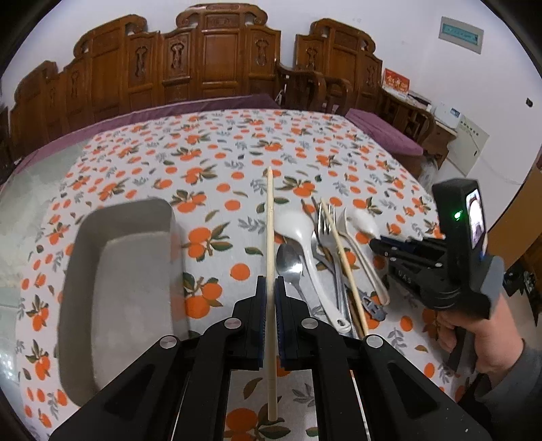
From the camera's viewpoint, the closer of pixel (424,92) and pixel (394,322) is pixel (394,322).
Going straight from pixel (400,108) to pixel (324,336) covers 1.539 meters.
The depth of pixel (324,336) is 0.071 meters.
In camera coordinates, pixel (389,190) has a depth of 0.363 meters.
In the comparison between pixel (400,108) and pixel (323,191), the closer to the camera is pixel (323,191).
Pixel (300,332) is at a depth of 0.076 meters.
